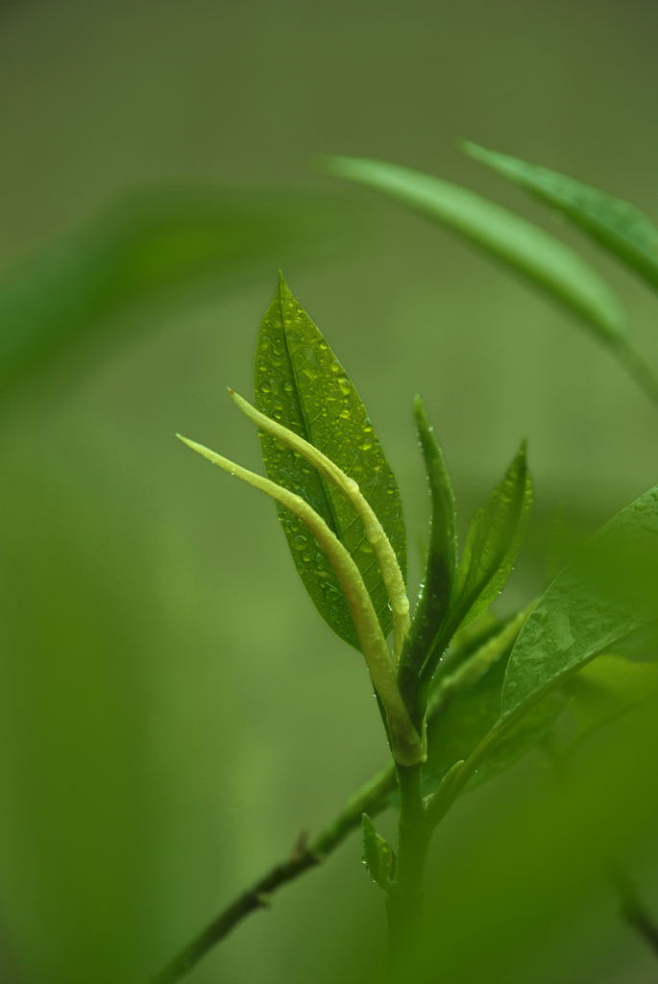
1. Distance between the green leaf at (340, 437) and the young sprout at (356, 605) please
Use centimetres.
2.7 centimetres
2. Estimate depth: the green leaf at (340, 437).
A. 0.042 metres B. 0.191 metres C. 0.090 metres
B
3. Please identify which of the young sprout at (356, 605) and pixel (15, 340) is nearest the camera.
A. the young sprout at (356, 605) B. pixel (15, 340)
B
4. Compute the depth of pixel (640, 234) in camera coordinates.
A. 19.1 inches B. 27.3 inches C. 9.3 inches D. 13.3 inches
C
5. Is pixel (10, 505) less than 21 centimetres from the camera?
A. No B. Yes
B
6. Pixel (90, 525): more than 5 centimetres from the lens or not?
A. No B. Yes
B
